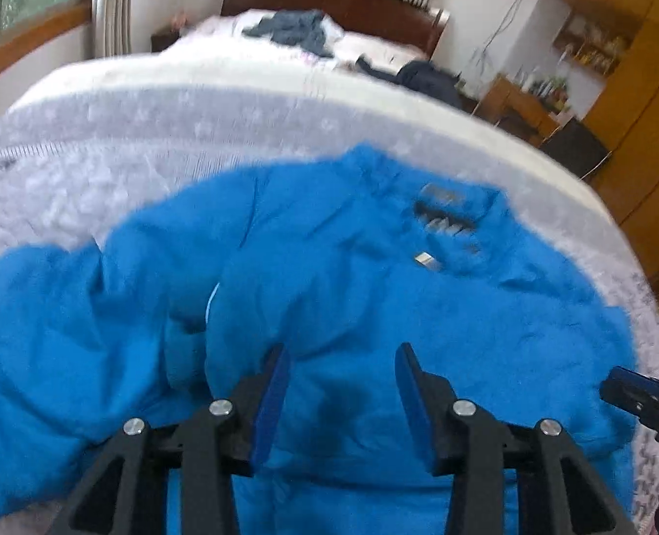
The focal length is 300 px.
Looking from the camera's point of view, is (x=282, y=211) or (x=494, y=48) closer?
(x=282, y=211)

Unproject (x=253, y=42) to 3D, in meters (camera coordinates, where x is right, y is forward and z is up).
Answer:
(-0.479, 1.414, 1.374)

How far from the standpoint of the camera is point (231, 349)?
0.125 meters

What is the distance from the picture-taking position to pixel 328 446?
12.1 cm

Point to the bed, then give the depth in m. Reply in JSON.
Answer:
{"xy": [145, 153], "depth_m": 0.232}

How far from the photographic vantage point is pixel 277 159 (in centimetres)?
26.6

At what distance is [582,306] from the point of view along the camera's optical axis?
0.238m

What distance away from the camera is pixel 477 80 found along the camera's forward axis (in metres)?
2.195

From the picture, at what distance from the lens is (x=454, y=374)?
15.5cm

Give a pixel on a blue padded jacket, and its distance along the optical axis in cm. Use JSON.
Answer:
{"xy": [341, 276], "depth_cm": 16.6}

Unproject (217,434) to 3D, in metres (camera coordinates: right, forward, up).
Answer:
(-0.029, 0.064, -0.041)

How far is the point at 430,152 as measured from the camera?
35.1cm

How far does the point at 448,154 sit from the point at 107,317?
404 millimetres

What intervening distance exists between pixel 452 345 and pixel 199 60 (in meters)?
0.556

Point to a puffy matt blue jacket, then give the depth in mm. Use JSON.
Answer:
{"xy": [341, 300], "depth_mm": 158}

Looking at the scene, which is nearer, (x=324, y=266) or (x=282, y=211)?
(x=324, y=266)

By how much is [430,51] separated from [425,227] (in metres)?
2.612

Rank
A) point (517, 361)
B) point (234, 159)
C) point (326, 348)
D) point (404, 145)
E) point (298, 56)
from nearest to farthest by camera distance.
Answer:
point (326, 348)
point (517, 361)
point (234, 159)
point (404, 145)
point (298, 56)

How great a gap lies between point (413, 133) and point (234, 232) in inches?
11.83

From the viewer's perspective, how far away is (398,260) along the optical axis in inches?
8.34
